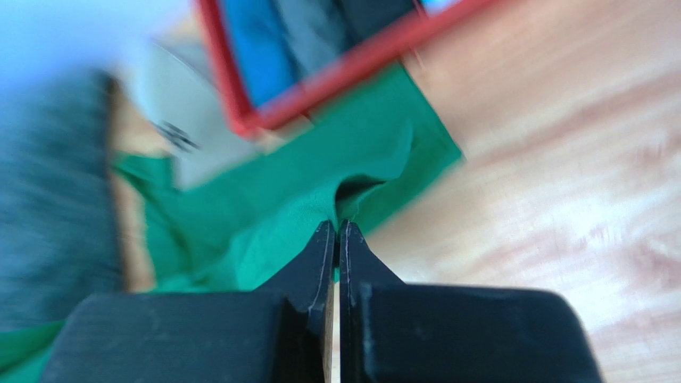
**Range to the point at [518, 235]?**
347 mm

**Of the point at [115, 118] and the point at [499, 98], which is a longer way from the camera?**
The point at [115, 118]

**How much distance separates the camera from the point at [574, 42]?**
341 mm

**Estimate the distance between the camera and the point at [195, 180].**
518 mm

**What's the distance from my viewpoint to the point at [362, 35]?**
370 mm

